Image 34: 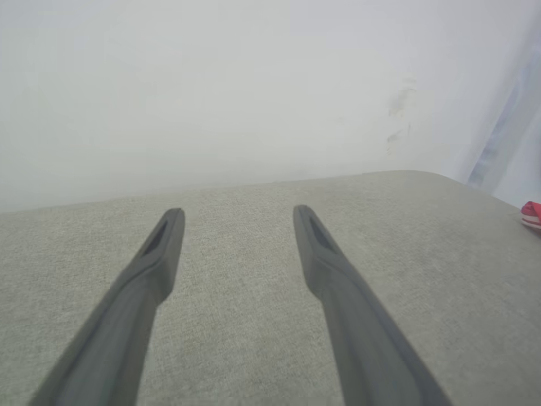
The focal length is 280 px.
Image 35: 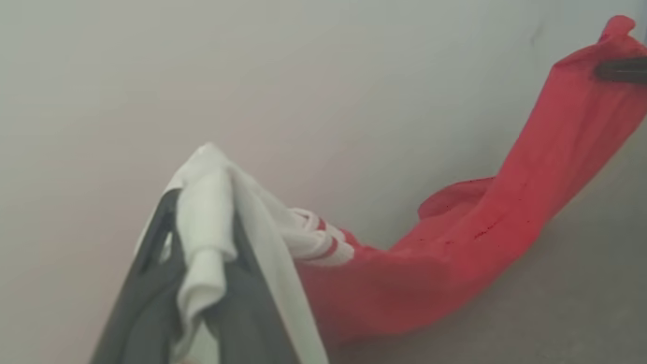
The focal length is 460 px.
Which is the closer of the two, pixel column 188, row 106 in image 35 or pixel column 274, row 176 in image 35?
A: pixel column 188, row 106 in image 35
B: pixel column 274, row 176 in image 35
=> A
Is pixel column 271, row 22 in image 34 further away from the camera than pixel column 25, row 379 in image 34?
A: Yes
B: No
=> A
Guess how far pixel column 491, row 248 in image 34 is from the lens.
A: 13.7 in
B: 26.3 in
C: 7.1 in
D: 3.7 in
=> A
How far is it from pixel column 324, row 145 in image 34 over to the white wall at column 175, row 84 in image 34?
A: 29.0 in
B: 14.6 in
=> B
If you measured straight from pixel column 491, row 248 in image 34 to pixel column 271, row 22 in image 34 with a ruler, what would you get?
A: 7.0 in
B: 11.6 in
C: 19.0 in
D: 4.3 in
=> C
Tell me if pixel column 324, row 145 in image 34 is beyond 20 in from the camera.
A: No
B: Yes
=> B
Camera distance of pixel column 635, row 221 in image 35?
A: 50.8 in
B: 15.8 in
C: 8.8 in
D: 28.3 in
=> B
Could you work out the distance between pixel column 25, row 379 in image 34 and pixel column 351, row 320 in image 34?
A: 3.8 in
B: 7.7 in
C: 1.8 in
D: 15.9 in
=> B
